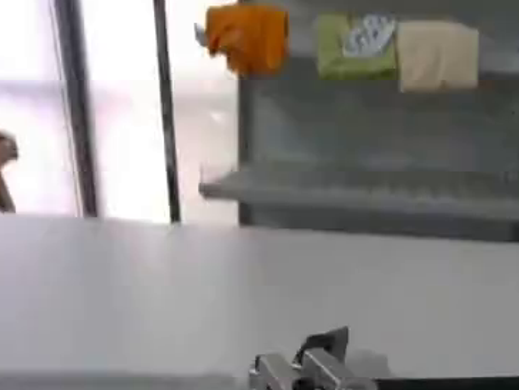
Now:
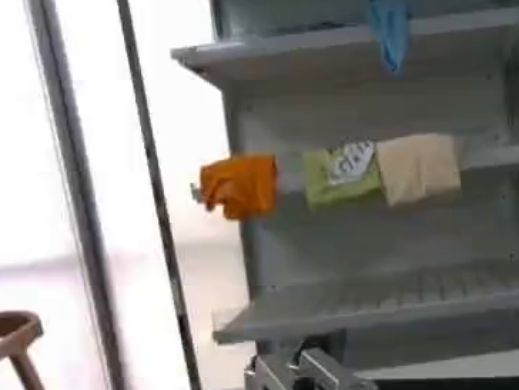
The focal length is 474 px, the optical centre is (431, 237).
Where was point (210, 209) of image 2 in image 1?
[213, 55]
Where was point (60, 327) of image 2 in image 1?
[37, 156]
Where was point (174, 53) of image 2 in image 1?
out of view
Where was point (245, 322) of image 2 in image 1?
[234, 183]
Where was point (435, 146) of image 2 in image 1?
[459, 38]
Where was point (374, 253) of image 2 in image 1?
[372, 143]
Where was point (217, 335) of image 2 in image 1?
[204, 187]
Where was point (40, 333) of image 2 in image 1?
[15, 155]
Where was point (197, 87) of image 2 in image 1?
out of view
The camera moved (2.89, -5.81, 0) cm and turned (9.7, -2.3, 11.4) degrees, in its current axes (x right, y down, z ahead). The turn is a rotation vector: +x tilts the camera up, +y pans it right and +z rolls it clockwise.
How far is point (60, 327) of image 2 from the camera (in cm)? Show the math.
Match in image 1: (37, 156)
Lens distortion: too large to triangulate
Depth by eye ~ 184.5 cm
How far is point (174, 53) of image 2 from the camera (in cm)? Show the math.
Match in image 1: out of view, so can't triangulate
Depth by eye ~ 118.8 cm
